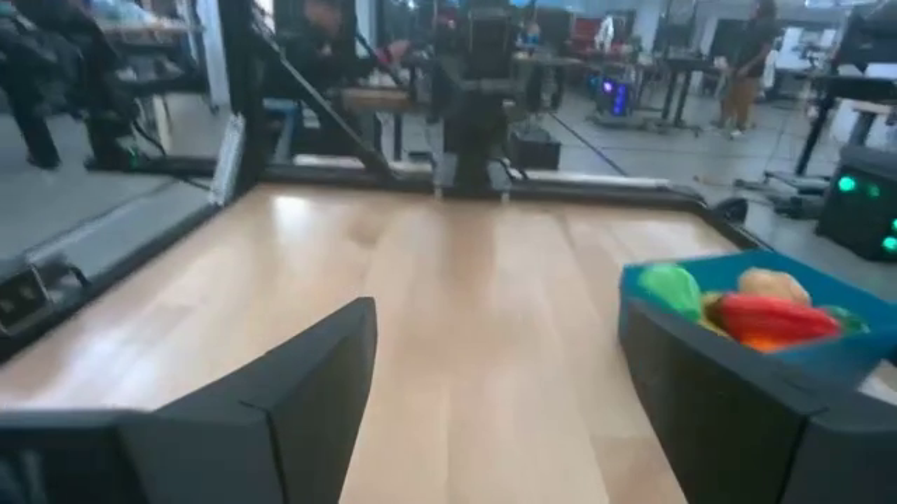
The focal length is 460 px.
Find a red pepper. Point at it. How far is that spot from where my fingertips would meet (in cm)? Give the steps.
Where the fingertips would meet: pixel (491, 328), depth ≈ 10.9 cm
Red pepper: pixel (789, 322), depth ≈ 33.9 cm
Ahead = object depth − fingertip depth = 33.9 − 10.9 = 23.0 cm
Right of the fingertips ≈ 24.8 cm
Down from the fingertips ≈ 3.6 cm
Straight-line distance = √(ahead² + right² + down²) = √(23.0² + 24.8² + 3.6²) = 34.0 cm
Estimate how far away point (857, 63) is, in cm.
316.8
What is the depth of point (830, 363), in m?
0.329
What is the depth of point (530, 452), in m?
0.290
